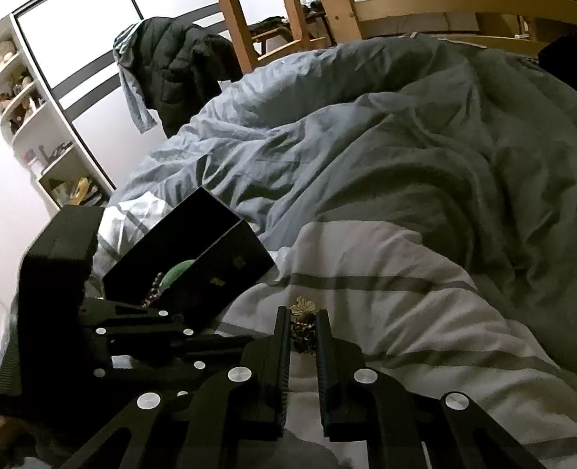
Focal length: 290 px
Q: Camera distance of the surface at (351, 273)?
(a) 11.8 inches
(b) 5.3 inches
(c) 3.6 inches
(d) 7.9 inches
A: (d)
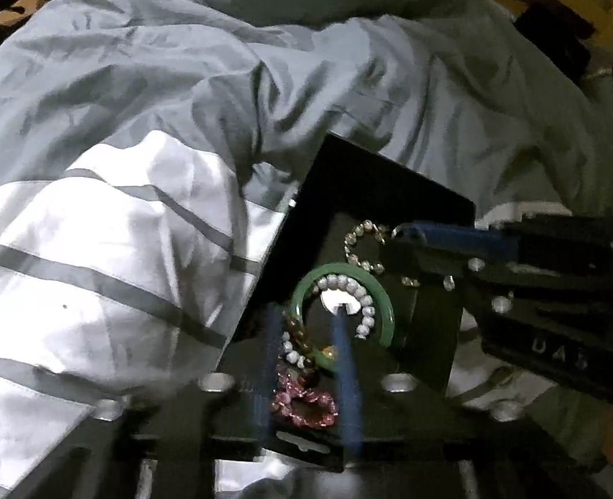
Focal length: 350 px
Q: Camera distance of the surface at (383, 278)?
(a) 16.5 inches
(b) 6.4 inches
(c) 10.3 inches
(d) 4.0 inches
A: (c)
